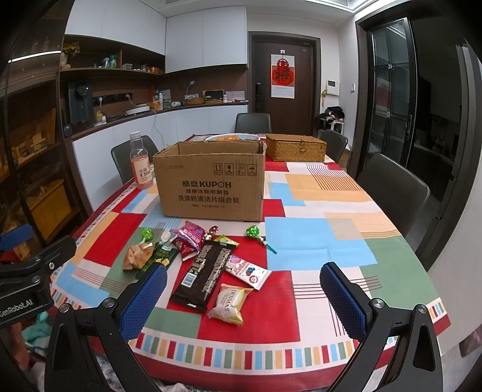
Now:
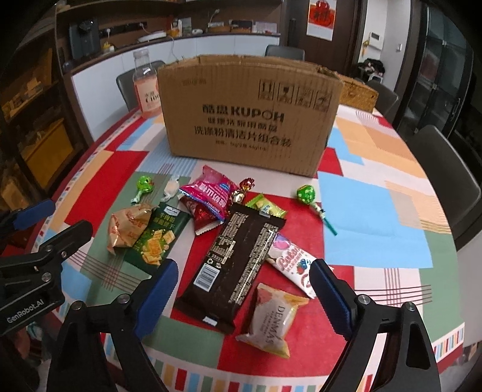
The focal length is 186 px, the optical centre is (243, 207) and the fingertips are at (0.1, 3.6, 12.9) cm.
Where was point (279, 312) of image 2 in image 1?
[232, 293]
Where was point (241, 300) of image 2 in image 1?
[210, 290]
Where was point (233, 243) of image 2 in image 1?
[204, 260]
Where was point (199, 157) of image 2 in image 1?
[183, 216]
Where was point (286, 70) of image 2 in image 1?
[227, 154]
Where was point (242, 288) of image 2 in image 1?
[210, 283]
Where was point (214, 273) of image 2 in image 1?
[193, 276]
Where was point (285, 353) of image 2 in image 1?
[239, 319]
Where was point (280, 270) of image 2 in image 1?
[235, 275]
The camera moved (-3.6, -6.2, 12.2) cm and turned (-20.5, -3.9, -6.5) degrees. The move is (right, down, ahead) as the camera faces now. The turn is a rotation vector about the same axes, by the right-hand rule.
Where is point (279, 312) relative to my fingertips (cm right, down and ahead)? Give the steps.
Same point in image 1: (232, 293)
Lens distortion: large, but it mostly cancels out here
Corrected for the turn = (232, 293) rotated by (20.5, 3.9, 6.5) degrees = (240, 220)
Disparity in y = 220 - 312 = -92 px
Pixels from centre = 220 - 207 = 13 px
Depth = (focal length · move down - pixels from centre · move ahead) / disparity = (186 · (-6.2) - 13 · 12.2) / (-92) = (-1153.2 - 158.6) / (-92) = -1311.8 / (-92) = 14.3 cm
Right of the camera ≈ 3.1 cm
Down from the camera ≈ 9.2 cm
Offset = (right, down, depth) - fingertips = (3.1, 9.2, 14.3) - (0.1, 3.6, 12.9) = (3.0, 5.6, 1.4) cm
Would the fingertips close on that exact spot? no
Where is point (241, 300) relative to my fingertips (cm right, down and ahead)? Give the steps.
Same point in image 1: (210, 290)
Lens distortion: small
Corrected for the turn = (210, 290) rotated by (20.5, 3.9, 6.5) degrees = (220, 215)
Disparity in y = 215 - 300 = -85 px
Pixels from centre = 215 - 207 = 8 px
Depth = (focal length · move down - pixels from centre · move ahead) / disparity = (186 · (-6.2) - 8 · 12.2) / (-85) = (-1153.2 - 97.6) / (-85) = -1250.8 / (-85) = 14.7 cm
Right of the camera ≈ -0.2 cm
Down from the camera ≈ 8.0 cm
Offset = (right, down, depth) - fingertips = (-0.2, 8.0, 14.7) - (0.1, 3.6, 12.9) = (-0.3, 4.4, 1.8) cm
Would the fingertips close on that exact spot? no
